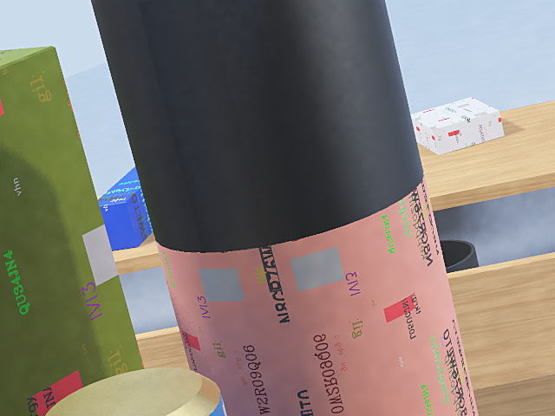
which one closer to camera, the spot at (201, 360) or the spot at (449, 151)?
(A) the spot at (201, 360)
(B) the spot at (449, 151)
A
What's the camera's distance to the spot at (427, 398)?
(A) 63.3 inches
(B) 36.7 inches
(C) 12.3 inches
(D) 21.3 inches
D
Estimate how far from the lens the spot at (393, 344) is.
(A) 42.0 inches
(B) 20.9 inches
B
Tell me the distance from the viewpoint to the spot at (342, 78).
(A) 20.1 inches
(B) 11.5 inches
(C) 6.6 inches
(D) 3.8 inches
A
